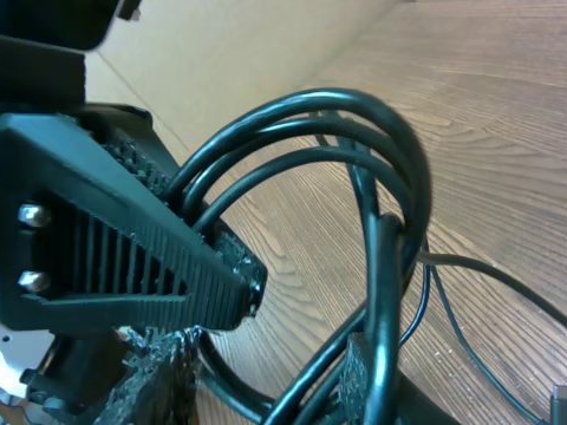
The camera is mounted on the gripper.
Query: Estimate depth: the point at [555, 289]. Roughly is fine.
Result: The point at [555, 289] sits about 31 cm away.
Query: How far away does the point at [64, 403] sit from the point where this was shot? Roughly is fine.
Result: Approximately 34 cm.
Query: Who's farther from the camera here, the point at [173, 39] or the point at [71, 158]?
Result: Farther: the point at [173, 39]
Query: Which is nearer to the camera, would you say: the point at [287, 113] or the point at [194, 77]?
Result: Pretty sure it's the point at [287, 113].
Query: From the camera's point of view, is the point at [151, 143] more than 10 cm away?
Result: yes
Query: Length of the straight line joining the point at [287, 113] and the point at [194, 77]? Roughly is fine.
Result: Roughly 83 cm.
